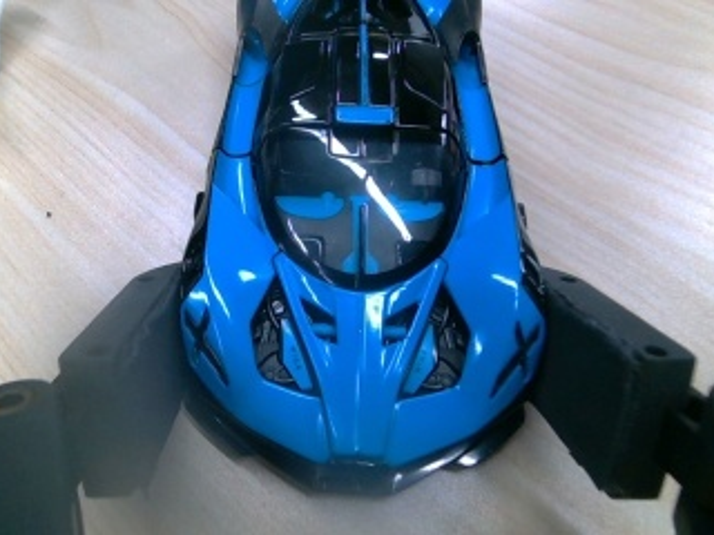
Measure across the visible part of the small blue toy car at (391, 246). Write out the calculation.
True size: about 5.7 cm
Edge pixels: (188, 246), (529, 246)
Size in the image = 529 - 188 = 341 px
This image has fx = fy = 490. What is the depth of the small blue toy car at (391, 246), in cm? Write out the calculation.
Distance from the camera = focal length * true size / size in the image = 490 * 5.7 / 341 = 8.2 cm
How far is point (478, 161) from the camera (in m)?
0.09
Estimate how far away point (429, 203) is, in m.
0.08
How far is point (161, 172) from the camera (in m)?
0.13
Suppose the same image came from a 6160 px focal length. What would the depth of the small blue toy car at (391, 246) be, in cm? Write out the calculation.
Distance from the camera = focal length * true size / size in the image = 6160 * 5.7 / 341 = 103.0 cm
